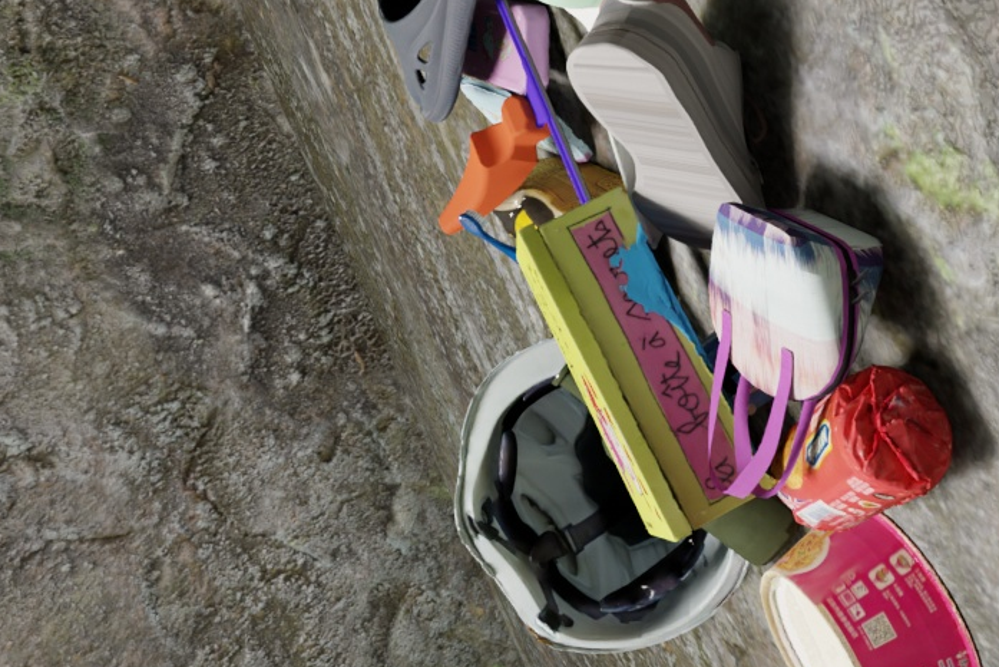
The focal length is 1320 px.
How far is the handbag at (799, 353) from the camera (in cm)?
76.6
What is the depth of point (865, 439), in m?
0.752
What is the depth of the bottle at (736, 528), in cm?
97.5
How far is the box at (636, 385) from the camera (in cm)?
87.4
